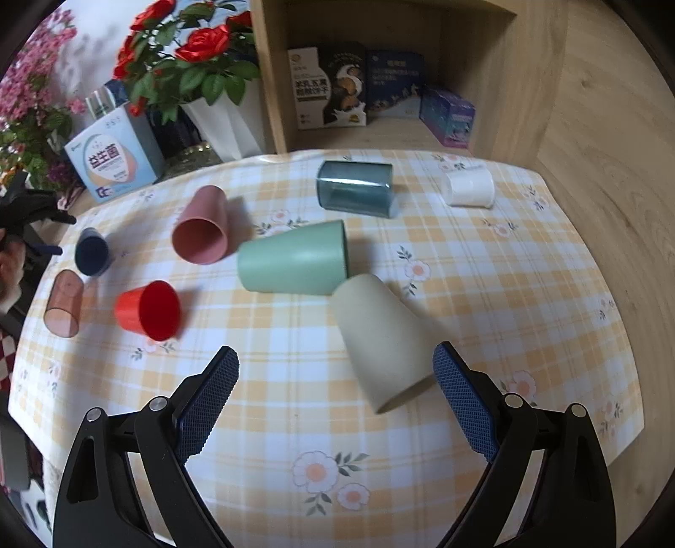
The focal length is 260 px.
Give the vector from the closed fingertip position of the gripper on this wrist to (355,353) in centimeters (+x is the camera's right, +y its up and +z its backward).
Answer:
(1.6, -1.9, -6.5)

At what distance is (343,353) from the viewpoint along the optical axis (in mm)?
238

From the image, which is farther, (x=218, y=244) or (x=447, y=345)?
(x=218, y=244)

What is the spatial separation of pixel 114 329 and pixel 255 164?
1.185 ft

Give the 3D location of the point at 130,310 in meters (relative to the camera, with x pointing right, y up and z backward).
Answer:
(-0.212, -0.031, -0.210)

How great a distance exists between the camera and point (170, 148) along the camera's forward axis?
22.32 inches

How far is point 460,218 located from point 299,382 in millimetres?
304

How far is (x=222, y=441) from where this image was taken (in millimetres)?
190

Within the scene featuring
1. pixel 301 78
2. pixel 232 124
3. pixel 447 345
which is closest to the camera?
pixel 447 345

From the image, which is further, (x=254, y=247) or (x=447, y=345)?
(x=254, y=247)

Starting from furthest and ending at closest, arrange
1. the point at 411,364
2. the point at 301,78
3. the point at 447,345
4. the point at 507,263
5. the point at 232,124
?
the point at 301,78 → the point at 232,124 → the point at 507,263 → the point at 411,364 → the point at 447,345

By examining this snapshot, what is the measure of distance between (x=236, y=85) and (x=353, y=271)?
1.007ft

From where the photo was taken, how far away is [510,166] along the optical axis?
415 mm

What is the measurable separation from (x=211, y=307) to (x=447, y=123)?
0.580 metres

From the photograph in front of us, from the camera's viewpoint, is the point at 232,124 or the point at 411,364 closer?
the point at 411,364

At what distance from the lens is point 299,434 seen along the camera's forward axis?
196 millimetres

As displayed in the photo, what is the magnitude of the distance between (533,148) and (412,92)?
35.7 centimetres

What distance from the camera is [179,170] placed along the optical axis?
0.537 metres

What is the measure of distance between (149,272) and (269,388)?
25.2 cm

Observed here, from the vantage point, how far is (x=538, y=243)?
305 mm

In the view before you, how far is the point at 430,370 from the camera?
15.5 centimetres

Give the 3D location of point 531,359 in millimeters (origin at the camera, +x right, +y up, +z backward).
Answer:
(216, -86, -213)

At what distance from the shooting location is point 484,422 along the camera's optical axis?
0.205ft

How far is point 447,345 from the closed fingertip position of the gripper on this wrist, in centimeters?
5.6

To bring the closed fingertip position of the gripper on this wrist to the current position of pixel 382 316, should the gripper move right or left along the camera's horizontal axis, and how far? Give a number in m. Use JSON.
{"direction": "right", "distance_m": 0.036}

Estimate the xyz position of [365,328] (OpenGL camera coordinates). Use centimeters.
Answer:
(2.4, -3.6, -19.3)

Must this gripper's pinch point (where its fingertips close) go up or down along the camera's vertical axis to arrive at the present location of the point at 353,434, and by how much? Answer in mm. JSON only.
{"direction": "down", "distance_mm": 95}
